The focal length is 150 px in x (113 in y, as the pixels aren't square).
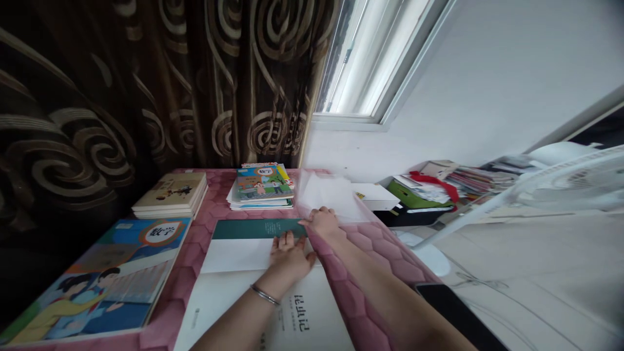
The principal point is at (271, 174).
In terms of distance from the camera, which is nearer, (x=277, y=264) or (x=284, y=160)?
(x=277, y=264)

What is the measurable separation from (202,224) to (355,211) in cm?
50.3

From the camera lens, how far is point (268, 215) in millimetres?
502

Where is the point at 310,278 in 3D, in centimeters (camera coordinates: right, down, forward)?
(8.1, 28.3, 31.6)

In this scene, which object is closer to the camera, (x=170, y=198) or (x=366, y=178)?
(x=170, y=198)

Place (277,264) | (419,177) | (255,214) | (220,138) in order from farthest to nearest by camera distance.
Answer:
(419,177), (220,138), (255,214), (277,264)

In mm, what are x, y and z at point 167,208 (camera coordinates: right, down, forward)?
(-289, 122, 428)

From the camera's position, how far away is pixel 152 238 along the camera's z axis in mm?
386

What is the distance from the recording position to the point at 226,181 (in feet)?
2.26

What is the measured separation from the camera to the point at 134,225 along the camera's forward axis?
1.358ft

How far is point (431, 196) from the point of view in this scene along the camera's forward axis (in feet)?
3.55

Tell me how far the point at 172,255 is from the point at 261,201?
29.1 cm

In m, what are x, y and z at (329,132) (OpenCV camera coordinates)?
(0.337, -0.328, 0.891)

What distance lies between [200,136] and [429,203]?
159.5 cm

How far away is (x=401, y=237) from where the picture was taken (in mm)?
1191

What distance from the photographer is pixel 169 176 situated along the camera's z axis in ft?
1.86

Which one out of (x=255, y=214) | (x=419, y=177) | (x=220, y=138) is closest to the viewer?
(x=255, y=214)

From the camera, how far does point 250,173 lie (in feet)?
2.21

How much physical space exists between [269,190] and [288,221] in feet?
0.51

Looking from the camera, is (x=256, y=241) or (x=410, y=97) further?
(x=410, y=97)

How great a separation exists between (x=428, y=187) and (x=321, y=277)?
1.31 metres

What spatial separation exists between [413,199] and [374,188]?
0.34m

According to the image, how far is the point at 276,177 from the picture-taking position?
25.19 inches
